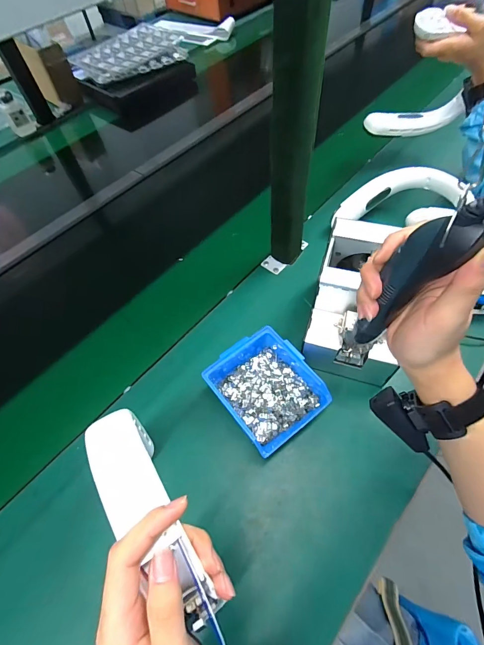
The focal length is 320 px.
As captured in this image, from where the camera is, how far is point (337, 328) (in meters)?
0.441

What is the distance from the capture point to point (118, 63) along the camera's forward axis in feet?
3.592

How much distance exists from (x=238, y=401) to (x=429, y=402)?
0.781ft

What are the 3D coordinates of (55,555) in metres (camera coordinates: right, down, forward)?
(-0.240, 0.299, 0.411)

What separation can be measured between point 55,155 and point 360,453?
48.59 inches

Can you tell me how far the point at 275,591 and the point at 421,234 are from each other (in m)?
0.402

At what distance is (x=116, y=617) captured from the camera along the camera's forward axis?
19.5 cm

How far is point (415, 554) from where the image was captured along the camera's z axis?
1.086m

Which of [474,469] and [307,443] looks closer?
[474,469]

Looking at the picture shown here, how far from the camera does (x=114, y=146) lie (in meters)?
1.258

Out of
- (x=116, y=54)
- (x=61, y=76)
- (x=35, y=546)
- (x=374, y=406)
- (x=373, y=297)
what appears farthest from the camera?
(x=116, y=54)

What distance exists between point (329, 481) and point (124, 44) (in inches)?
60.60

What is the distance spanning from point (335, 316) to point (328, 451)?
18.5 cm

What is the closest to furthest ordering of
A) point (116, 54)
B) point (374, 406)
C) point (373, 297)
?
1. point (373, 297)
2. point (374, 406)
3. point (116, 54)

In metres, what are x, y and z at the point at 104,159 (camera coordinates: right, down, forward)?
(-0.531, -0.630, 1.235)

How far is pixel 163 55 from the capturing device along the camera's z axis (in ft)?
3.679

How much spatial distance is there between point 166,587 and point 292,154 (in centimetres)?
47.9

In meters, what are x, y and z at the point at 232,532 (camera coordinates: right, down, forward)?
(-0.012, 0.258, 0.393)

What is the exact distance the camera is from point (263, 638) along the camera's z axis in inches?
13.64

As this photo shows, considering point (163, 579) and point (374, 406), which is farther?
point (374, 406)

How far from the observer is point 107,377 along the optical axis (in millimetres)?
605

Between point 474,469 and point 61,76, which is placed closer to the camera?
point 474,469

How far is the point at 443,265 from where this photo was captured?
0.233 metres
